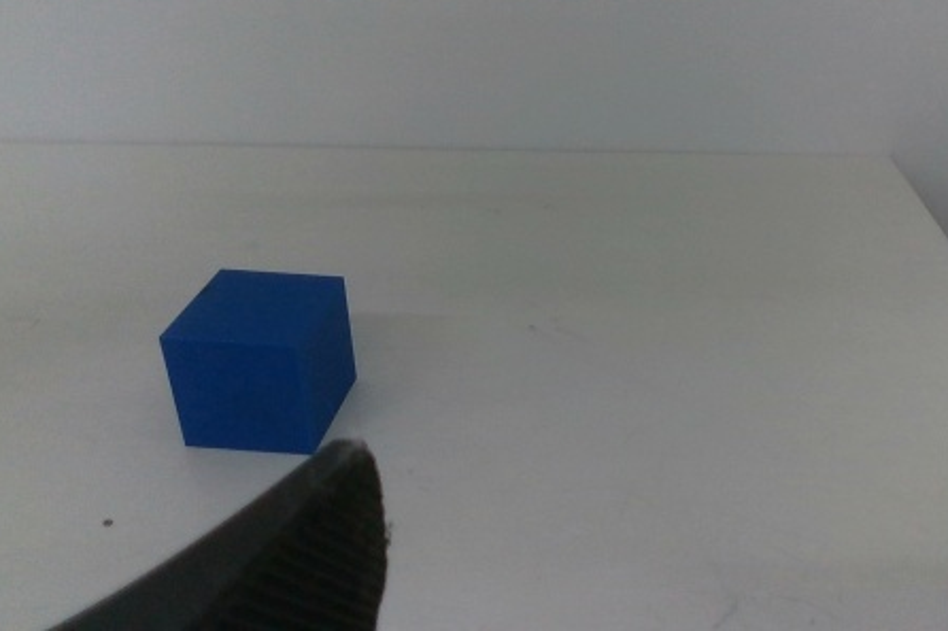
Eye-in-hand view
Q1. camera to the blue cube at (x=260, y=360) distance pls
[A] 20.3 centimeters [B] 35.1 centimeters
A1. B

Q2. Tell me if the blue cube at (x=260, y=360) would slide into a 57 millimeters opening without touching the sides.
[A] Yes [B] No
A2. B

